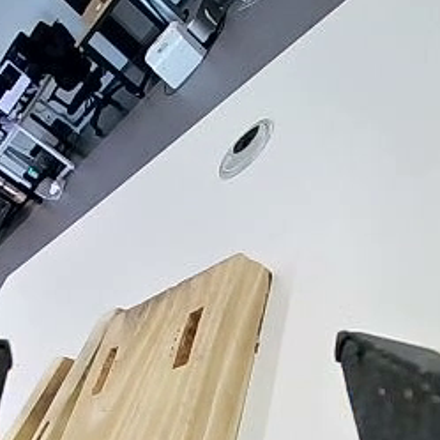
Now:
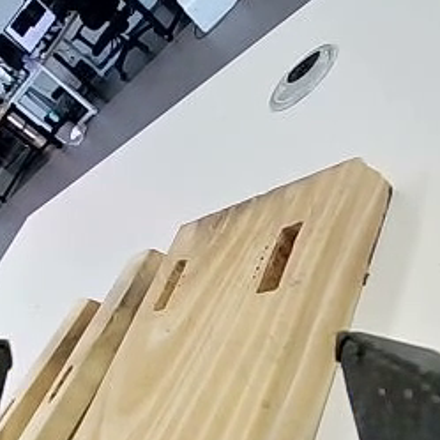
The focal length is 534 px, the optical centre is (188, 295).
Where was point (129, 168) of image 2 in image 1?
[100, 230]
